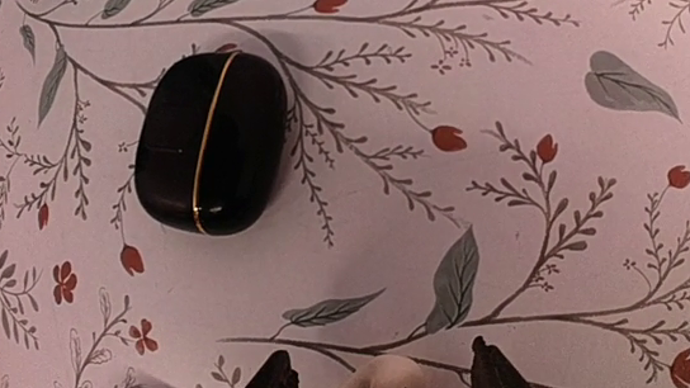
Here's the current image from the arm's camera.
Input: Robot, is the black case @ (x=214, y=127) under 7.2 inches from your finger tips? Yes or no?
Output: Yes.
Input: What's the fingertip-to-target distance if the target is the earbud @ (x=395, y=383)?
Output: About 0.011 metres.
